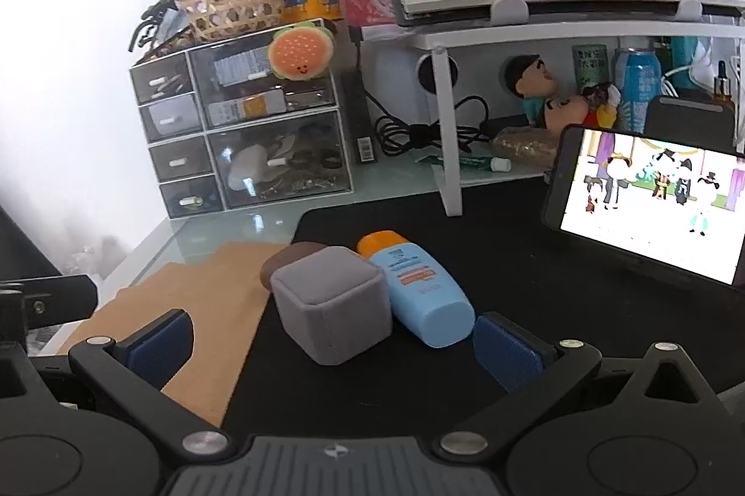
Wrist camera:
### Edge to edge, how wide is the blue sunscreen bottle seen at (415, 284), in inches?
Approx. 1.5 in.

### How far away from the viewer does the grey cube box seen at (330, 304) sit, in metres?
Approx. 0.206 m.

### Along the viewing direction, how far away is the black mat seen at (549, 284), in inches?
Approx. 9.6 in.

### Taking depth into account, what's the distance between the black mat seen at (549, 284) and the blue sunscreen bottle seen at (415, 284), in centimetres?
Approx. 8.7 cm.

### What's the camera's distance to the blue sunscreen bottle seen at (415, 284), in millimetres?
Approx. 235 mm.

